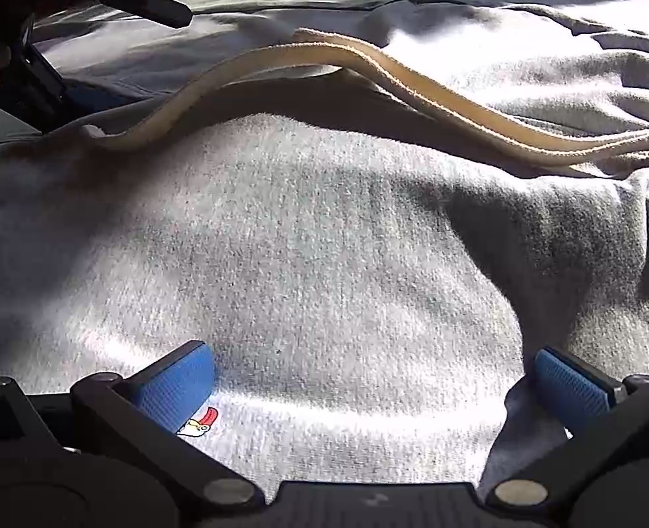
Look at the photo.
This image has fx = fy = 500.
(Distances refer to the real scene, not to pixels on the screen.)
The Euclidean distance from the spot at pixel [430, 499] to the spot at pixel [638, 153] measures 17.7 cm.
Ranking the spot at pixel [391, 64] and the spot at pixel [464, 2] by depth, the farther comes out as the spot at pixel [464, 2].
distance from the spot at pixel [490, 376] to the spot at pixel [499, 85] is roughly 16.6 cm
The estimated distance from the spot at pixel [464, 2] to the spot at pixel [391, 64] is 20.0 cm.
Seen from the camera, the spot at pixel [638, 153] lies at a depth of 17.0 cm.
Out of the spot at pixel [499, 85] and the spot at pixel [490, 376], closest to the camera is the spot at pixel [490, 376].
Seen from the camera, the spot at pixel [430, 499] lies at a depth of 5.7 cm.
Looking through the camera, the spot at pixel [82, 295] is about 17.0 cm away.
